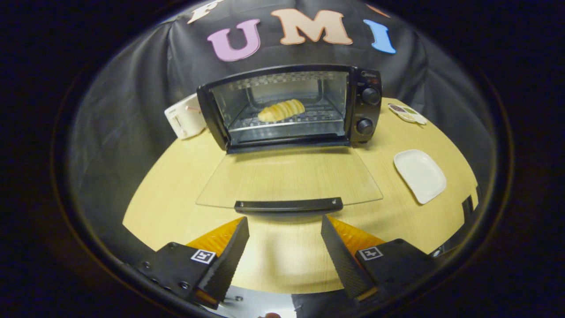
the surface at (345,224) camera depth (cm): 11.6
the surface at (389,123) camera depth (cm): 37.7
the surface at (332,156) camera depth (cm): 29.0
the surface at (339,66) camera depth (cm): 16.9
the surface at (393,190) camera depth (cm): 20.7
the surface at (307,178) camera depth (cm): 25.8
